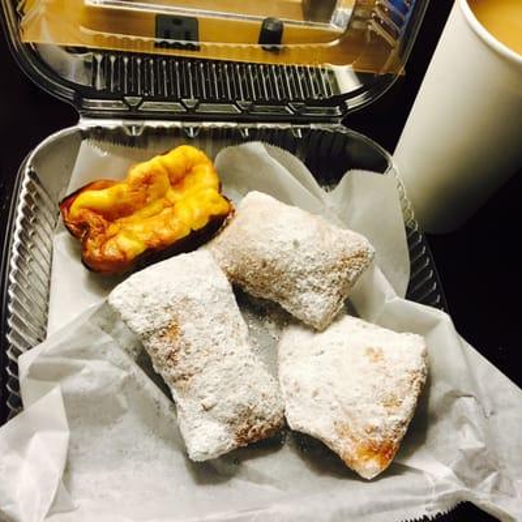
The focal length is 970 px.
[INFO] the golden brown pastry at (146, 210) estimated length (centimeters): 8.5
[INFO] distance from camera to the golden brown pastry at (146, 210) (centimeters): 54.4
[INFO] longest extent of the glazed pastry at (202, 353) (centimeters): 10.1
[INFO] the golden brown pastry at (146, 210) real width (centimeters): 5.0
